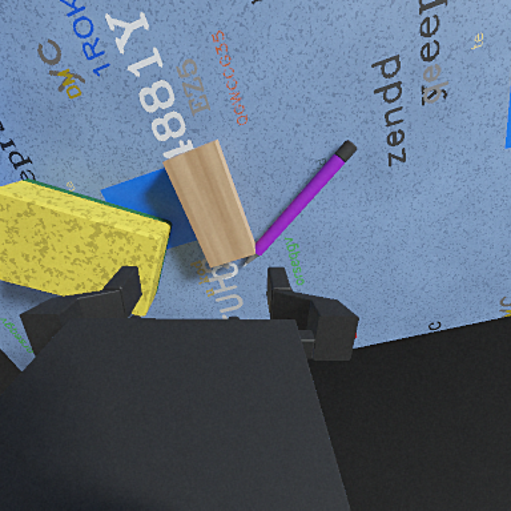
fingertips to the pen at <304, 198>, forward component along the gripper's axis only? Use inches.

approximately 2.9 in

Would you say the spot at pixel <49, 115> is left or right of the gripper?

left

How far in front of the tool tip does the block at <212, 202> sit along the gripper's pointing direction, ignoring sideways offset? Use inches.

approximately 2.4 in

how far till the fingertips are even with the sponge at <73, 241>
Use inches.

approximately 2.0 in

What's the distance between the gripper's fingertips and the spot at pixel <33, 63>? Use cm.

approximately 17.7 cm

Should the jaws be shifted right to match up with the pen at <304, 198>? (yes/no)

yes

